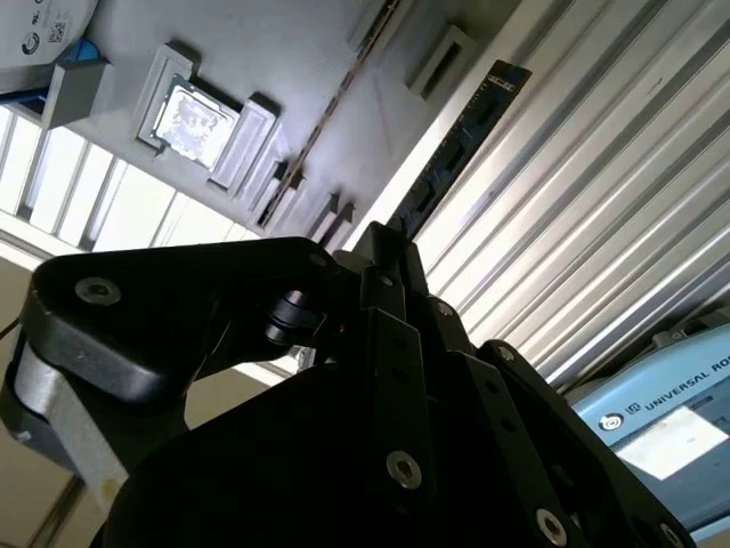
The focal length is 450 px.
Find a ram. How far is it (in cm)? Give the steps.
Location: (462, 142)
Endpoints: (400, 230), (514, 66)
Span in the image = √((514 - 400)² + (230 - 66)²) = 200 px
Physical span ≈ 6.2 cm
Distance from the camera = focal length · physical span / span in the image = 450 · 6.2 / 200 = 13.9 cm
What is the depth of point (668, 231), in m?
0.29
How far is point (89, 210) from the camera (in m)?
0.28
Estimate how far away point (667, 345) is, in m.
0.30
